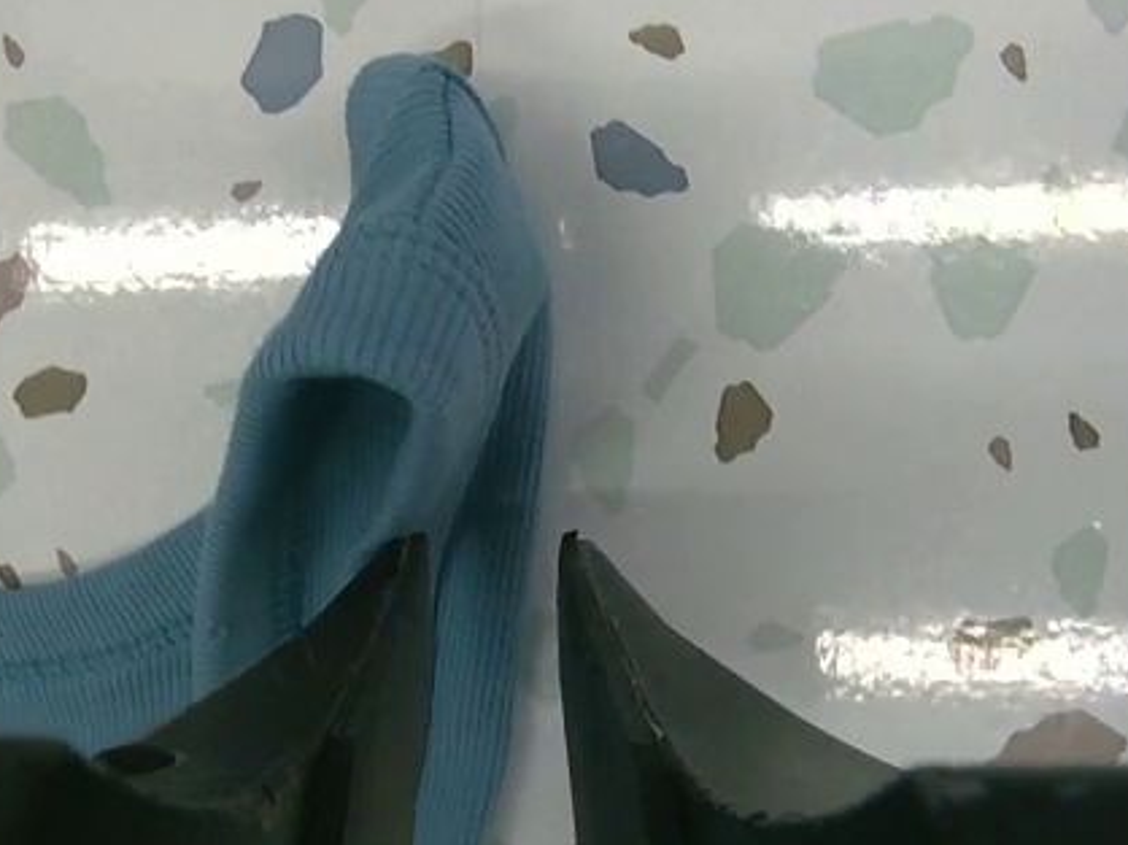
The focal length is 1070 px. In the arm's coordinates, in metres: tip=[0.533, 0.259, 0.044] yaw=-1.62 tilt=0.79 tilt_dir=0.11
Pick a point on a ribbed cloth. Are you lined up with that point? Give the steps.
Ribbed cloth: at (138, 630)
Going straight down, the gripper lands at: (509, 540)
Error right in the picture ≈ -0.065 m
Error up in the picture ≈ -0.018 m
Picture right, in the arm's axes = (cos(yaw), sin(yaw)) = (cos(-1.62), sin(-1.62)) = (-0.049, -0.999)
Picture up, in the arm's axes = (-sin(yaw), cos(yaw)) = (0.999, -0.049)
Move = error right × picture right + error up × picture up = -0.065 × (-0.049, -0.999) + (-0.018) × (0.999, -0.049) = (-0.015, 0.066) m
Goal = tip + move = (0.533, 0.259) + (-0.015, 0.066) = (0.518, 0.325) m
Length of the move = √((-0.015)² + 0.066²) = 0.068 m
Lined up (within 0.02 m)? 0.068 ≥ 0.02, so no
